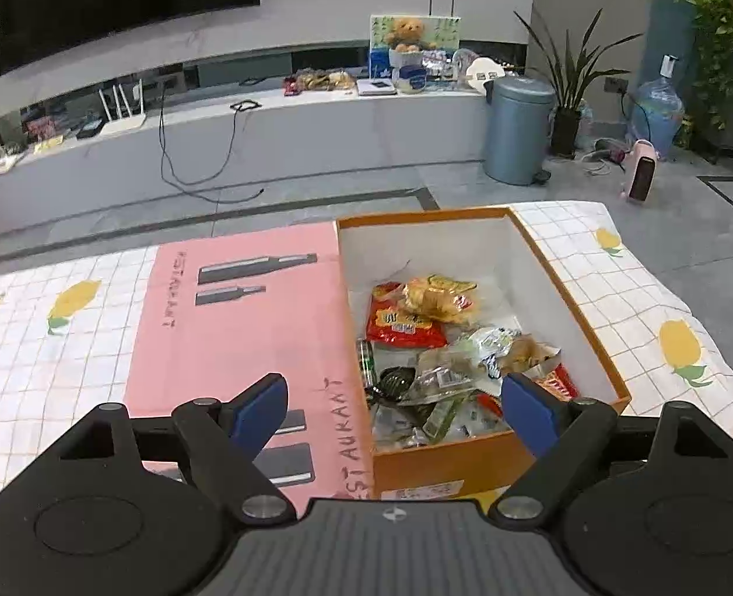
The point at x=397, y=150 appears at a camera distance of 1.64 m.
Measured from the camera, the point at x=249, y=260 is 0.61 m away.
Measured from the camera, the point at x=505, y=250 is 0.52 m away.
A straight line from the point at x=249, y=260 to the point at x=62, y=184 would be 1.40 m long.
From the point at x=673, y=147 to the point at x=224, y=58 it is 2.48 m.
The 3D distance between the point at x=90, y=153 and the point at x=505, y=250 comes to 1.58 m.
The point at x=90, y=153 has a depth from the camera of 1.37 m.
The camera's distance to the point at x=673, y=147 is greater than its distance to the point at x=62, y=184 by 0.61 m.
